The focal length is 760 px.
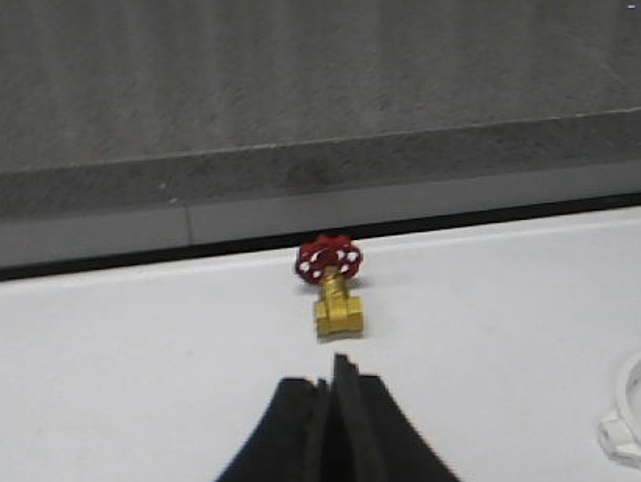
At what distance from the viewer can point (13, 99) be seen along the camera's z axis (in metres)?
0.685

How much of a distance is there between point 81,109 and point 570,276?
1.387 ft

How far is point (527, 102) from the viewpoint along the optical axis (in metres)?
0.611

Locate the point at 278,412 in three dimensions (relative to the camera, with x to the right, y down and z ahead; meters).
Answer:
(-0.006, 0.024, 0.108)

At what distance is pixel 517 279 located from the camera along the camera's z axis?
57.9 cm

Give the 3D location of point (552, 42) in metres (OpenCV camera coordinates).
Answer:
(0.216, -0.184, 0.715)

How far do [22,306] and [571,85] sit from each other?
0.475m

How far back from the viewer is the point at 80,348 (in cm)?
54.8

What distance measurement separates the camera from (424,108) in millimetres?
615

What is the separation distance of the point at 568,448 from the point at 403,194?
257 millimetres

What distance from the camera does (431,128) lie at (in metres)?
0.586

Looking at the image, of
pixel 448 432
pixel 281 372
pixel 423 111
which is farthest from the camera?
pixel 423 111

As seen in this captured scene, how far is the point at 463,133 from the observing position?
588 mm

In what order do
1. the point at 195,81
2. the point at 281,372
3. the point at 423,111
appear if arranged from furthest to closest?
the point at 195,81 → the point at 423,111 → the point at 281,372

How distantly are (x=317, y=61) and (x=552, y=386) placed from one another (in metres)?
0.378

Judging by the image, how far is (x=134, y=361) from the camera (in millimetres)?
533

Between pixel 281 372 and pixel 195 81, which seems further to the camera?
pixel 195 81

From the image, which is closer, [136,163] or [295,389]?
[295,389]

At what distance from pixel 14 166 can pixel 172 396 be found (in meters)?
0.219

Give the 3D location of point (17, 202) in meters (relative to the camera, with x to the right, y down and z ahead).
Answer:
(-0.229, -0.029, 0.585)

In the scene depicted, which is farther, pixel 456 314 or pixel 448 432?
pixel 456 314

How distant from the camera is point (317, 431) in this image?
0.103 meters

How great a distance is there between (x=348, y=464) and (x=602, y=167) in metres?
0.591
